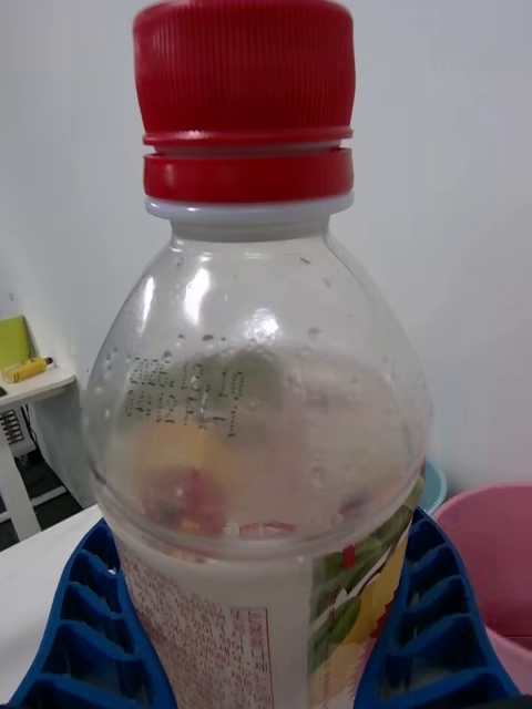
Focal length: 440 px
**Quick one: how much further out is the spot at column 34, row 324 than the spot at column 436, row 193, in meters? Just the number.**
1.489

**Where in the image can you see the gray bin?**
Gray bin not found

**Give the depth of the pink bin relative to the camera. Give it in meters. Just the number.**
0.347

